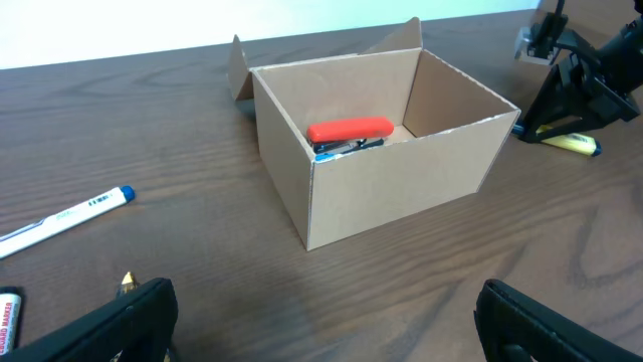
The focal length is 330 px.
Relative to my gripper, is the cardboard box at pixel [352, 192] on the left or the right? Right.
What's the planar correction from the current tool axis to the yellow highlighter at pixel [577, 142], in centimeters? Right 30.9 centimeters; down 5.8 centimeters.
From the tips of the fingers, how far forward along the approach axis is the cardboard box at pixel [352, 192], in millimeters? 142 millimeters.
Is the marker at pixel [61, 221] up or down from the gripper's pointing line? Down.
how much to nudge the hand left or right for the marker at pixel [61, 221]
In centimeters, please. Left 21.5 centimeters.
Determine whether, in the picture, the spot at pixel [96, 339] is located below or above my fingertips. Below.
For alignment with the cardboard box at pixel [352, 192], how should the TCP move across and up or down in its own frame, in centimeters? Right 2.1 centimeters; down 4.1 centimeters.
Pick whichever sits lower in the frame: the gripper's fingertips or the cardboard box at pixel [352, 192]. The gripper's fingertips.
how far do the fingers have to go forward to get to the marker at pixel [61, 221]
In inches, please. 6.0 inches.
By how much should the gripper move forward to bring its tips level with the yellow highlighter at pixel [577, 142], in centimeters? 30.4 centimeters.
